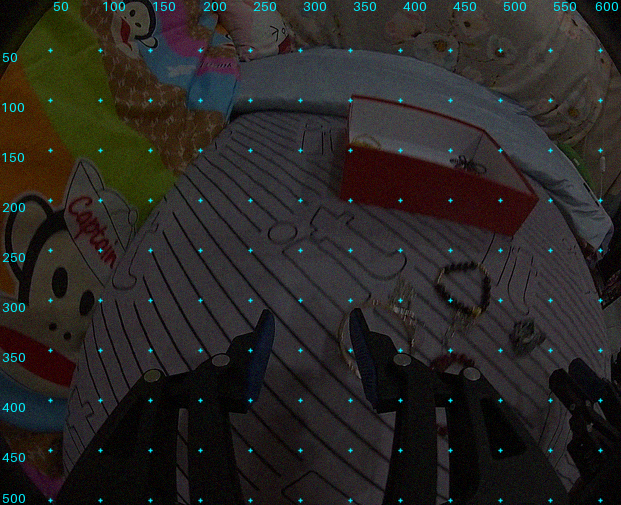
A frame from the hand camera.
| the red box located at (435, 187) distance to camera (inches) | 7.7 |
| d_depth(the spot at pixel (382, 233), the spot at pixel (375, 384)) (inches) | 5.7 |
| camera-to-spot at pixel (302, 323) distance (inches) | 6.4 |
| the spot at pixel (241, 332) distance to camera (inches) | 6.1 |
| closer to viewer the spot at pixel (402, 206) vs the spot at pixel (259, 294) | spot at pixel (259, 294) |
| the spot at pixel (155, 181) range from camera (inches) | 10.1 |
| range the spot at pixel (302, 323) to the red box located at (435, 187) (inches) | 6.6 |
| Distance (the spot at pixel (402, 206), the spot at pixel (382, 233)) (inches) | 1.6 |
